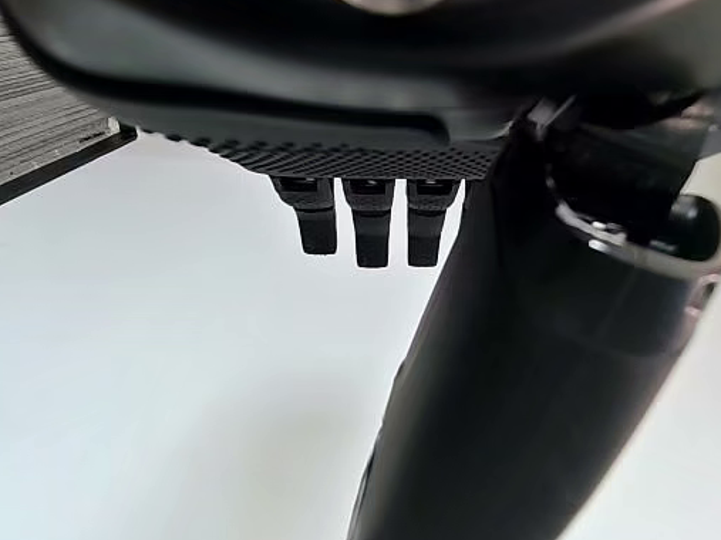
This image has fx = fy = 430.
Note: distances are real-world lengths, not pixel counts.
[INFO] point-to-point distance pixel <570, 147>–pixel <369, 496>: 0.084 m
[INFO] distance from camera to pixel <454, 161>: 0.093 m
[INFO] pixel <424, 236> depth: 0.172 m
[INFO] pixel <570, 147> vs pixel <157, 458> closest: Pixel <570, 147>
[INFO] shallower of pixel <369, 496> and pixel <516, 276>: Pixel <516, 276>
